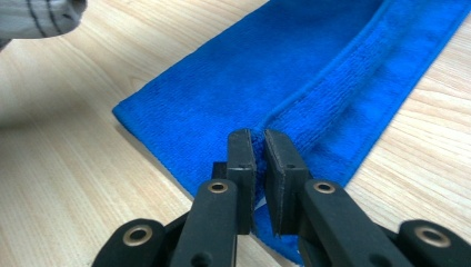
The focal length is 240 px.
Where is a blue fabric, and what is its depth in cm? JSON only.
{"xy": [324, 41], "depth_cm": 20.0}
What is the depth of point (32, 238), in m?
0.133
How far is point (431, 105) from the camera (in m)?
0.160
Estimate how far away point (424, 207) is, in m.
0.124
